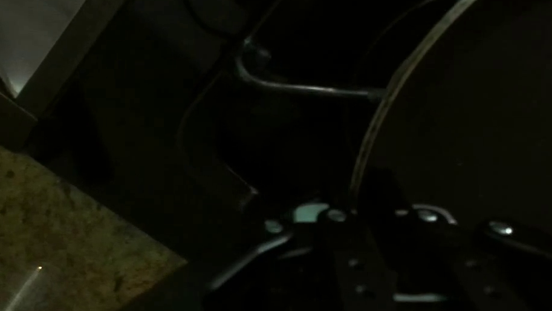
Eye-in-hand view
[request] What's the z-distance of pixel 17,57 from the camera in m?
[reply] 0.221 meters
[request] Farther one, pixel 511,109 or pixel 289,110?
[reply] Pixel 289,110
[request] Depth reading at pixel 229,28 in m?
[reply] 0.212 meters
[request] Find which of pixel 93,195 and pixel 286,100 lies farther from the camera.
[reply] Pixel 93,195
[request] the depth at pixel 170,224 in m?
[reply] 0.258 meters
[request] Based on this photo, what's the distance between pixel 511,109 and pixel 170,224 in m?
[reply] 0.184 meters
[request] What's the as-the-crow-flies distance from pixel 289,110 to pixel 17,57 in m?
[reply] 0.140 meters
